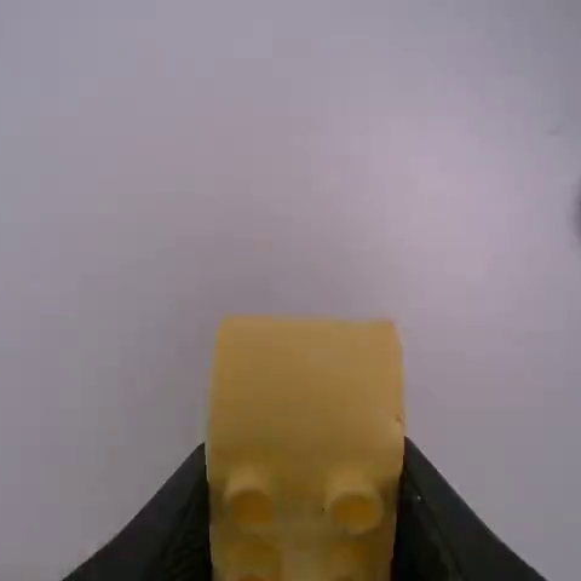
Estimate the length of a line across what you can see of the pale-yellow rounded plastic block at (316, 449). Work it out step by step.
True size ≈ 3.2 cm
Opposite edges: (207, 449), (402, 449)
Size in the image = 402 − 207 = 195 px
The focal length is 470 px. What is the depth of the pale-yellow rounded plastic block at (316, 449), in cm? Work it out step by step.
Distance from the camera = focal length × true size ÷ size in the image = 470 × 3.2 ÷ 195 = 7.7 cm
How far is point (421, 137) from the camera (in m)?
0.218
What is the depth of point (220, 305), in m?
0.237
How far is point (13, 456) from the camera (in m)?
0.260
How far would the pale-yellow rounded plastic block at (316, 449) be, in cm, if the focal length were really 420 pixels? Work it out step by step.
Distance from the camera = focal length × true size ÷ size in the image = 420 × 3.2 ÷ 195 = 6.9 cm
